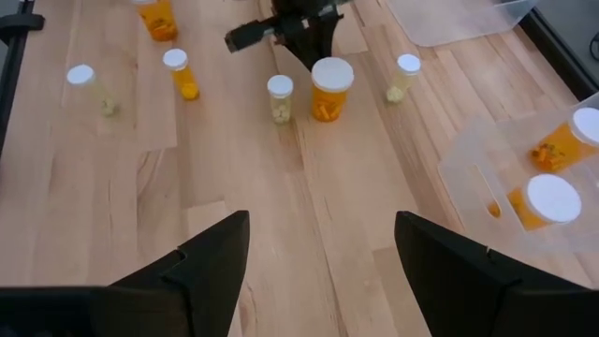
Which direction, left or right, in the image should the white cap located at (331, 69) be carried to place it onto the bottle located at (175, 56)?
left

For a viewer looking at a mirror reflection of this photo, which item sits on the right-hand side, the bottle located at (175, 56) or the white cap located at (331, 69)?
the bottle

